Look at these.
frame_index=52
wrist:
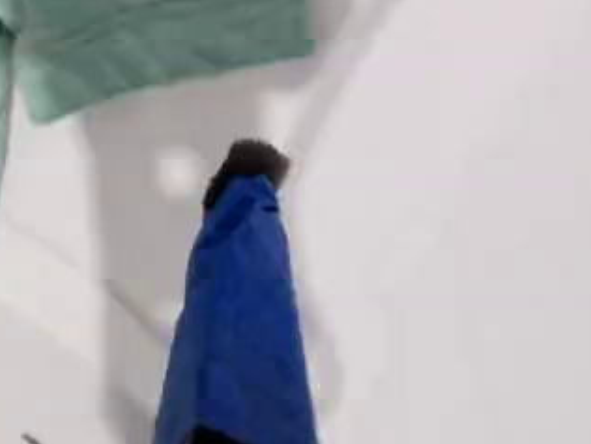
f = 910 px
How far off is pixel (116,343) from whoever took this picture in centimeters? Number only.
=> 31.9
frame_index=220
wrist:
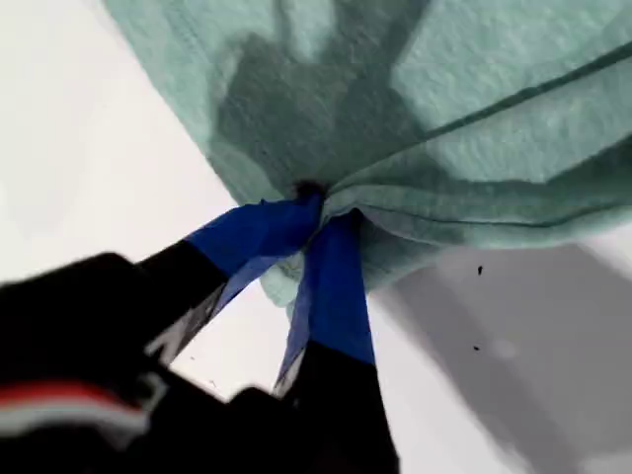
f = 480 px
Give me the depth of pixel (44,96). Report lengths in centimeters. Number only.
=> 18.1
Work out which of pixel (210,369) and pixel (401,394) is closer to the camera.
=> pixel (401,394)
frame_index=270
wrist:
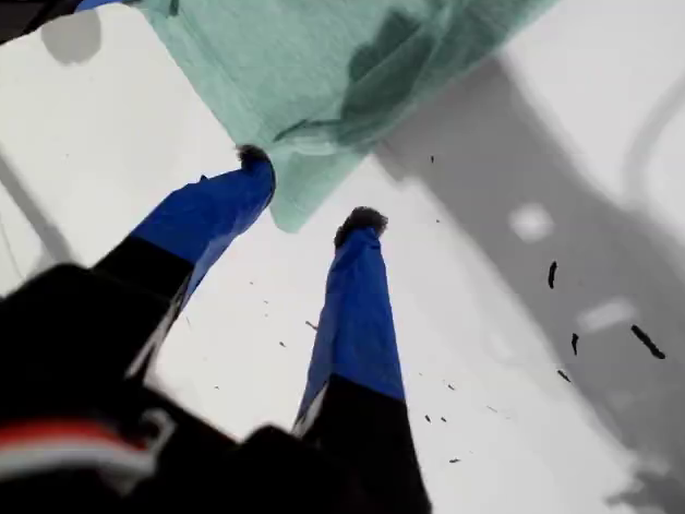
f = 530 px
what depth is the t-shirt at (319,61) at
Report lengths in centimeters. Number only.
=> 23.4
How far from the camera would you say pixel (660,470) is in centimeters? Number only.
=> 23.6
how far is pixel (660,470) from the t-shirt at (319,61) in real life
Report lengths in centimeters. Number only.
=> 23.2
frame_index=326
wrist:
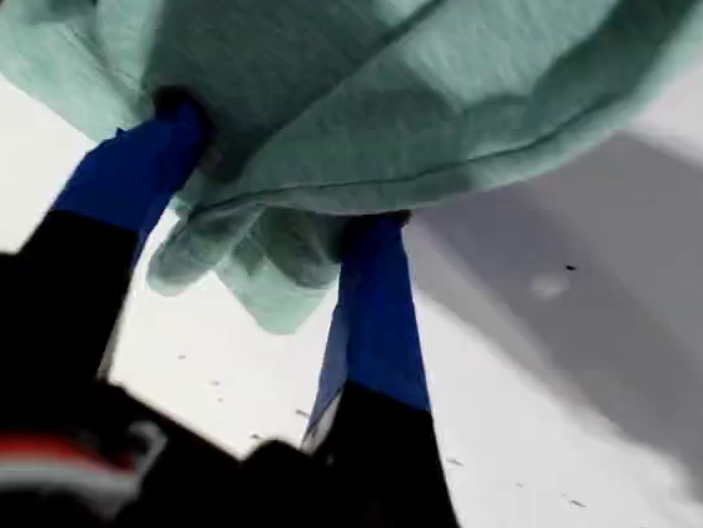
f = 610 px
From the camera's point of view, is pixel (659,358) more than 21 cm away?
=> No
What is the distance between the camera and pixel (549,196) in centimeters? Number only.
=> 12.6
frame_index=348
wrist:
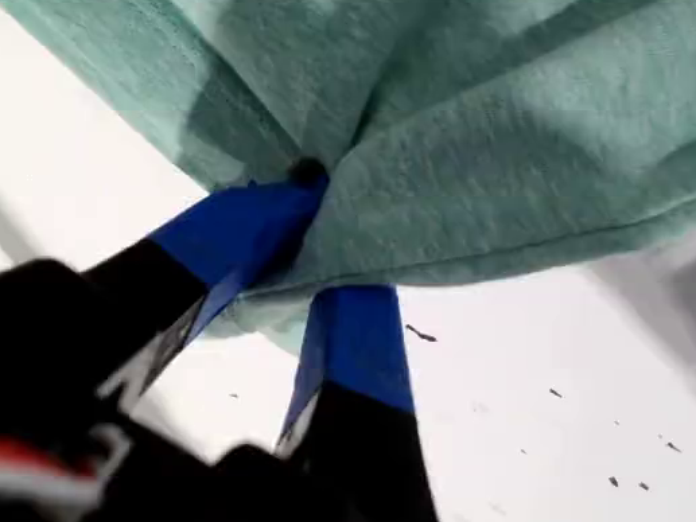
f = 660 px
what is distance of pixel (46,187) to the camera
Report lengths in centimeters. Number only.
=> 28.5
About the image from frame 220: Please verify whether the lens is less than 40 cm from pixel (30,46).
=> Yes
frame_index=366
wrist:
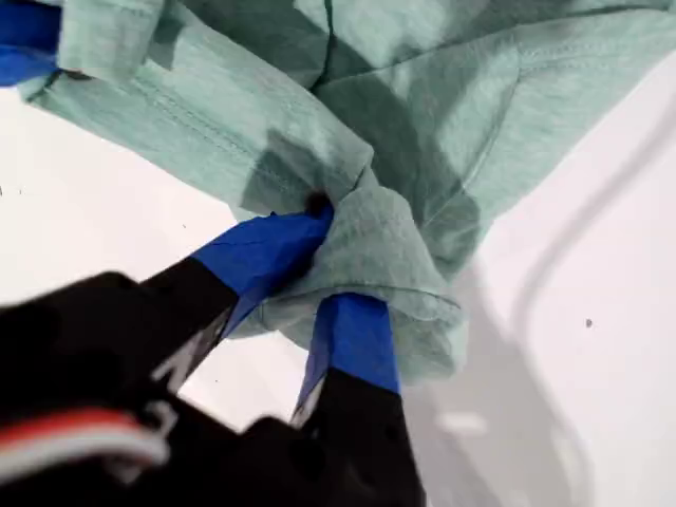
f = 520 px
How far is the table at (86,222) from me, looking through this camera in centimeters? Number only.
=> 31.7
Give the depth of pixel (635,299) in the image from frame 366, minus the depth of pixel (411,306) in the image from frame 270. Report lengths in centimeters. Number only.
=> -6.7
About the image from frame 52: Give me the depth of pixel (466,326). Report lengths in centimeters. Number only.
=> 29.2
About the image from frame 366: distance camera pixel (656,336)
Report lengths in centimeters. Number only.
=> 20.0
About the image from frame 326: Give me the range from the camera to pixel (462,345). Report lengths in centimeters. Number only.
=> 16.7
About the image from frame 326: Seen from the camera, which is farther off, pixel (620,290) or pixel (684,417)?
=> pixel (684,417)
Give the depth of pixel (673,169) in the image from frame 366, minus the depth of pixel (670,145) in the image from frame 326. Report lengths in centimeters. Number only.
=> 7.1
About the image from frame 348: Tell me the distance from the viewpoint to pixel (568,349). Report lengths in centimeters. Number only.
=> 21.1
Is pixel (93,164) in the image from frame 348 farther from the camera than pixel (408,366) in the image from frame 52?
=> No
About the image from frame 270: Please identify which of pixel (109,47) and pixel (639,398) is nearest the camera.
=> pixel (639,398)
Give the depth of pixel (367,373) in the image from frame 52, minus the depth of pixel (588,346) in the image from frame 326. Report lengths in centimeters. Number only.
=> 15.3
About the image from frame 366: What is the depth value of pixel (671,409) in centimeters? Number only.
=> 20.4
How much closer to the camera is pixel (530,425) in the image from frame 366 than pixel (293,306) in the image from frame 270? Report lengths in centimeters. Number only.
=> 7.7
